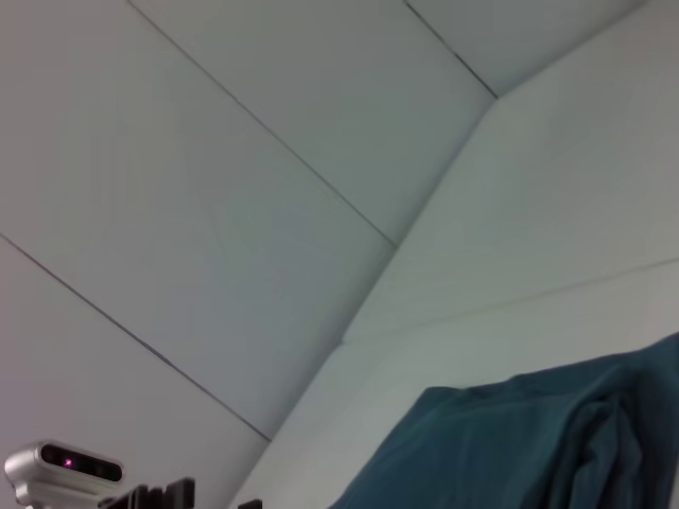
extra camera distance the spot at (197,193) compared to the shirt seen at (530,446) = 60 cm
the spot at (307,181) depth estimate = 108 cm
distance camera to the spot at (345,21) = 113 cm
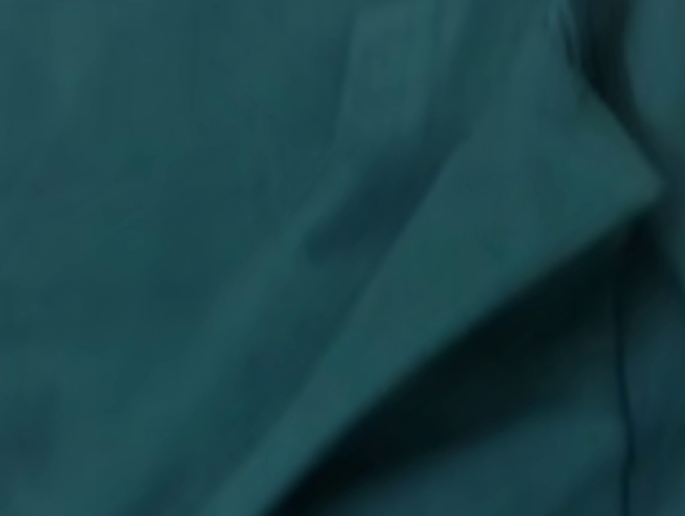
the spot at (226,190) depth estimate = 31 cm
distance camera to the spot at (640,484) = 24 cm
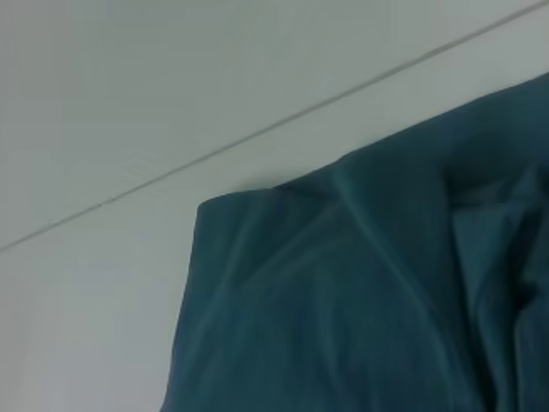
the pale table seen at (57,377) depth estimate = 71 cm
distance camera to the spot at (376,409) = 40 cm
